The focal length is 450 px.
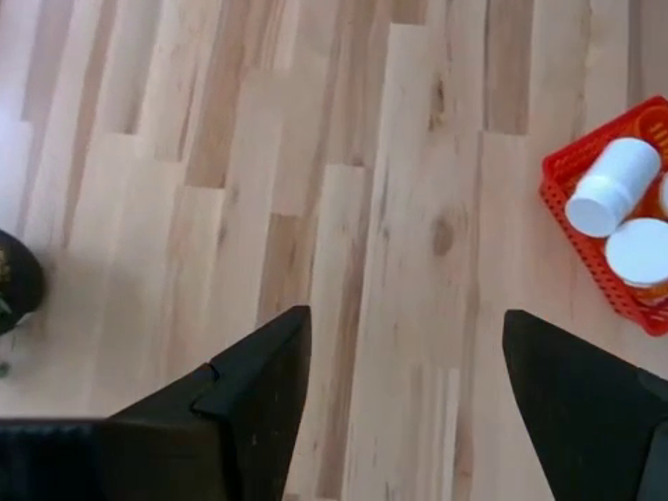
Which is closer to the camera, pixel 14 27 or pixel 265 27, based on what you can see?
pixel 265 27

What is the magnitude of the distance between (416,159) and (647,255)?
198 mm

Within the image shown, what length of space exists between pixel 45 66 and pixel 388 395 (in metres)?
0.445

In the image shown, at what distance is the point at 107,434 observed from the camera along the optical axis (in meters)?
0.037

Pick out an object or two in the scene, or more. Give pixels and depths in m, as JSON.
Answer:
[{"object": "pill bottles", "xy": [646, 252], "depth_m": 0.277}]

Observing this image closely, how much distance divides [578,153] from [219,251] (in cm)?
30.5

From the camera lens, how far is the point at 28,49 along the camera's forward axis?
0.458m

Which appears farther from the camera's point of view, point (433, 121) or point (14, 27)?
point (14, 27)

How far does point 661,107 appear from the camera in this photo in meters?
0.316

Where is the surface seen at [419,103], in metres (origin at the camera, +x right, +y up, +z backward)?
(0.078, 0.134, -0.406)

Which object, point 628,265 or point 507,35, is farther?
point 507,35

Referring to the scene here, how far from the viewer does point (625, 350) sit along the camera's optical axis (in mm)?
352

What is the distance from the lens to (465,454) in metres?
0.355

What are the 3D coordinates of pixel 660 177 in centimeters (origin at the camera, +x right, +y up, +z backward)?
(24.1, 5.4, -31.2)

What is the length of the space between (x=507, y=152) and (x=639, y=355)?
8.05 inches

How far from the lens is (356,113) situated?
0.411 m

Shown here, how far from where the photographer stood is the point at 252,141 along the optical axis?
0.418 m

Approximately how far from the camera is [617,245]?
11.25 inches
